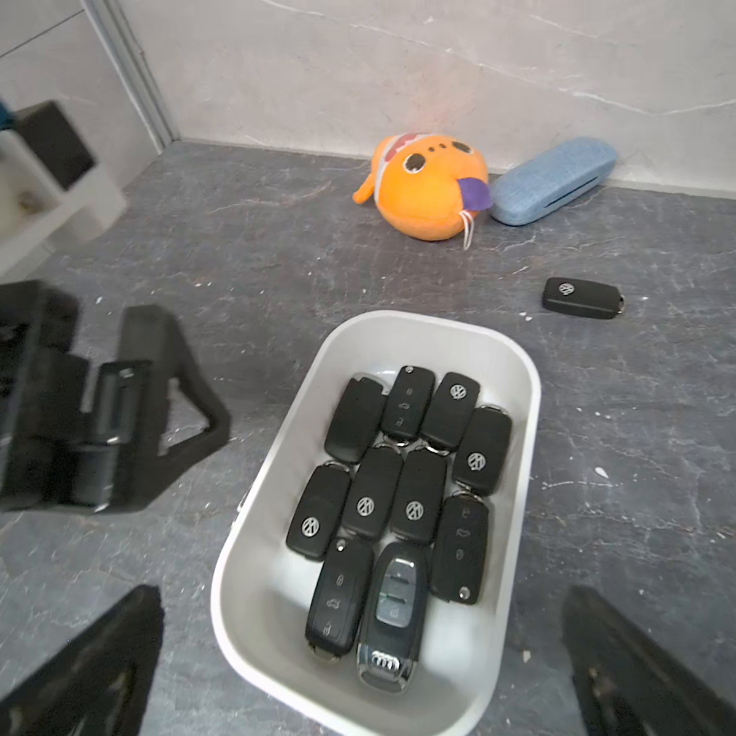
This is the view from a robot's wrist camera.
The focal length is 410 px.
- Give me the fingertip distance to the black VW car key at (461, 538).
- 8 inches.
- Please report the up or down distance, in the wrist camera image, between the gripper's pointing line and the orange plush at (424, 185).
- Up: 2 inches.
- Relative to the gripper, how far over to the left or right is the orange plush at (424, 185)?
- Right: 2 inches.
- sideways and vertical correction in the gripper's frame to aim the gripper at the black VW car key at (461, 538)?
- Right: 2 inches, down: 5 inches.
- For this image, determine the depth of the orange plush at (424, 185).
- 16 inches.
